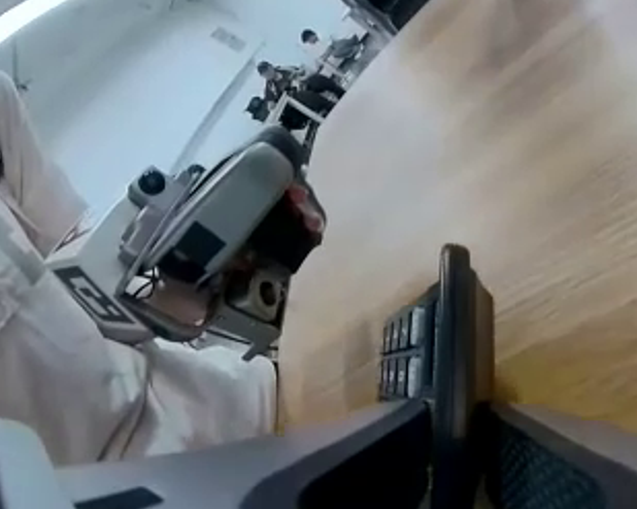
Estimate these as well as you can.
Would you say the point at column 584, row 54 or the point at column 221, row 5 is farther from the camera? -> the point at column 221, row 5
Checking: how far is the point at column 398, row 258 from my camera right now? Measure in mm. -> 218 millimeters
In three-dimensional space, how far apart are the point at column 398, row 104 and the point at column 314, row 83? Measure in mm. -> 4404 millimeters
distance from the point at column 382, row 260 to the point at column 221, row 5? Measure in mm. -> 6653 millimeters
